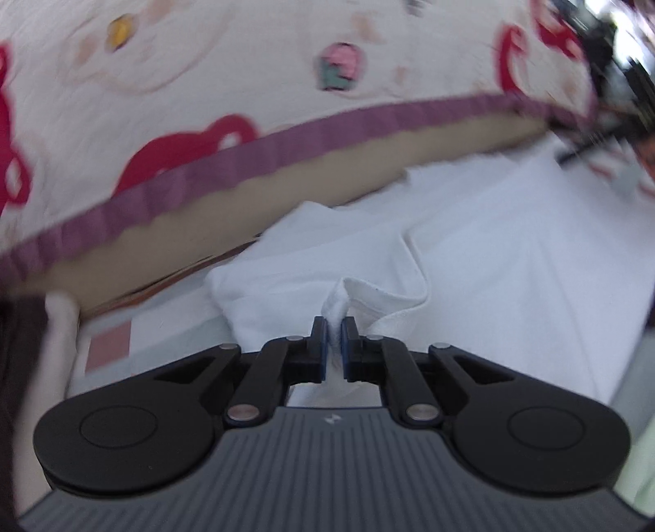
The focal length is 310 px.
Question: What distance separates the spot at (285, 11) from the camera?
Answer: 28.7 cm

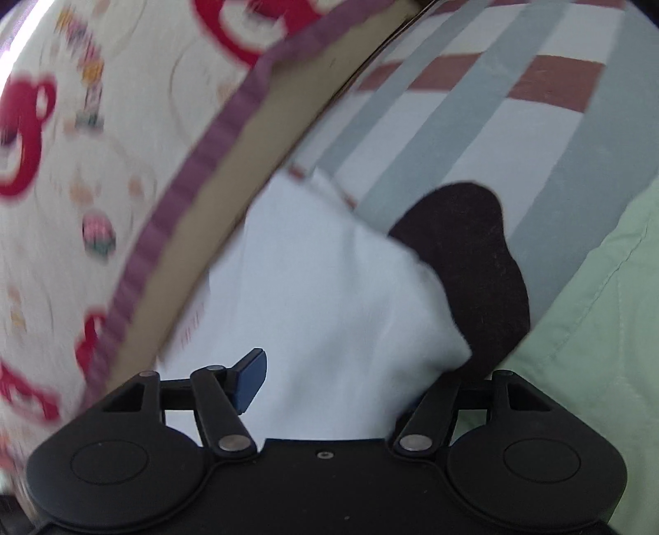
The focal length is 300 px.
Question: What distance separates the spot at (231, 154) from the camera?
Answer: 41.6 cm

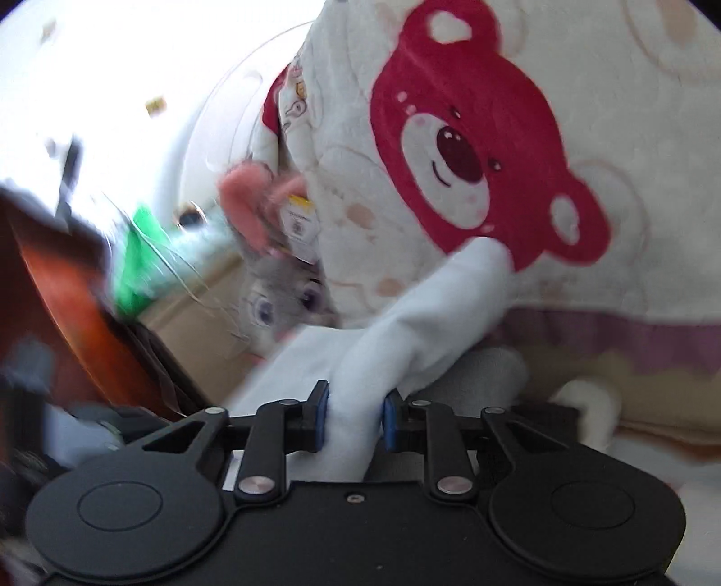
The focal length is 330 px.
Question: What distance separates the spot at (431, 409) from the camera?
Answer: 9.4 cm

